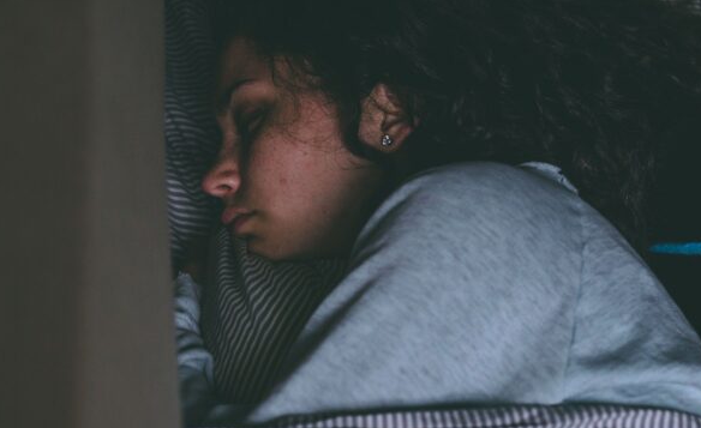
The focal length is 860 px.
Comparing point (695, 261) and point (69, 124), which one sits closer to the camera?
point (69, 124)

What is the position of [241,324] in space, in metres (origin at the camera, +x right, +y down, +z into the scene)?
(-0.11, 0.11, 0.85)

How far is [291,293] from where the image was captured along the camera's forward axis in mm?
858

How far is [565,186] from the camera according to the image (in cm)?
87

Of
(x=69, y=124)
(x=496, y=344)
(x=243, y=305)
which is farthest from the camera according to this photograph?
(x=243, y=305)

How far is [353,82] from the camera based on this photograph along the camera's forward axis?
0.92 meters

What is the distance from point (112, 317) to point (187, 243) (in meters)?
0.78

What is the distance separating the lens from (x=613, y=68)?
988 millimetres

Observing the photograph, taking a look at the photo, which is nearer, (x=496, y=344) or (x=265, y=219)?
(x=496, y=344)

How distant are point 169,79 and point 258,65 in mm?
232

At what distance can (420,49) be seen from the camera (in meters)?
0.94

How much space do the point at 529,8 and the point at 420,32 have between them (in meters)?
0.14

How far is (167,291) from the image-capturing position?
1.28 ft

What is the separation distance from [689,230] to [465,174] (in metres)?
0.35

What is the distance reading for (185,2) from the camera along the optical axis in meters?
1.15

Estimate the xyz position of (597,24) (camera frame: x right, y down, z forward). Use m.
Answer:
(0.30, -0.23, 1.00)

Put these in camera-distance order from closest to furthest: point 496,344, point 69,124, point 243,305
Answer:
point 69,124 < point 496,344 < point 243,305

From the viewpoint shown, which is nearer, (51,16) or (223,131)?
(51,16)

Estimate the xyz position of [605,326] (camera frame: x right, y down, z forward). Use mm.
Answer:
(215, 95, 715)

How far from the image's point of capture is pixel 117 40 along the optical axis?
1.29ft

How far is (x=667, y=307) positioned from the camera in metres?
0.74

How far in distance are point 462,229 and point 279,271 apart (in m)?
0.29

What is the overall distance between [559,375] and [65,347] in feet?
1.59
